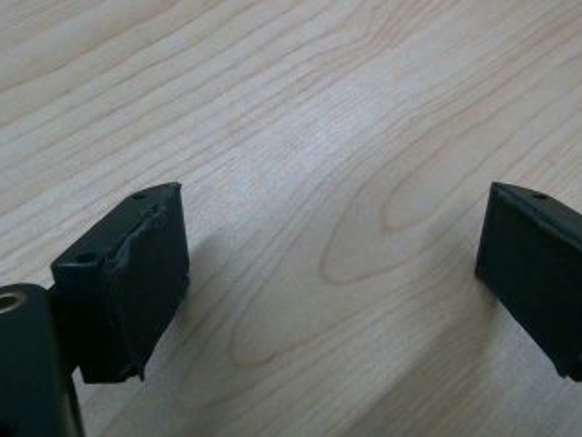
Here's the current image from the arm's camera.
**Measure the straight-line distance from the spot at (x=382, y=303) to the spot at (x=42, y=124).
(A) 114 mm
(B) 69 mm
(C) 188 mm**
(A)

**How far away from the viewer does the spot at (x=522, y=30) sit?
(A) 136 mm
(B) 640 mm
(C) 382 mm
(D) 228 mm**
(A)

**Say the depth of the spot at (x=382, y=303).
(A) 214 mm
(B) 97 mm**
(B)

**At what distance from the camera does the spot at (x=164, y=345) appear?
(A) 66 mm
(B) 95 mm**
(B)

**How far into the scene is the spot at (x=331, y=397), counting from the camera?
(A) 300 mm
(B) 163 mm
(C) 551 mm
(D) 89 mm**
(D)

